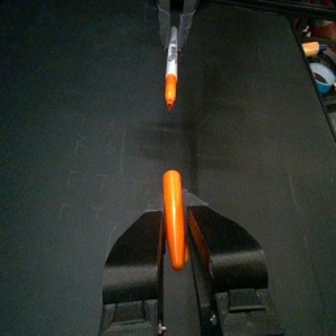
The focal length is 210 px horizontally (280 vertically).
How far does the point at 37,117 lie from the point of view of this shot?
35.1 cm

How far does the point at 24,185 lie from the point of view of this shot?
30.1 cm

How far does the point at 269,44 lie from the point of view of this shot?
48.4 cm

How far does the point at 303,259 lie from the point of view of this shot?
28.9 cm

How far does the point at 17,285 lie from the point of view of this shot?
25.0 cm

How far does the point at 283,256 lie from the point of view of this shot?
28.9 cm

